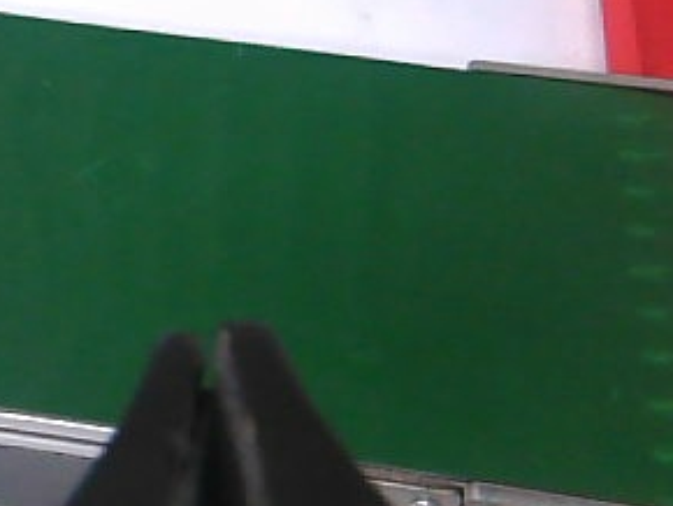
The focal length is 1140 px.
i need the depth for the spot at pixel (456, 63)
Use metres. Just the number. 0.50
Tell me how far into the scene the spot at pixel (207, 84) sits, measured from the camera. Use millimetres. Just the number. 384
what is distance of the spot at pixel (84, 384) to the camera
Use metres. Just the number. 0.32
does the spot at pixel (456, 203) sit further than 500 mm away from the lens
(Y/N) N
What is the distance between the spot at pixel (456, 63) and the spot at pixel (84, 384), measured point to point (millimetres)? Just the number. 244
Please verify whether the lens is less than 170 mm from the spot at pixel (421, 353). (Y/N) N
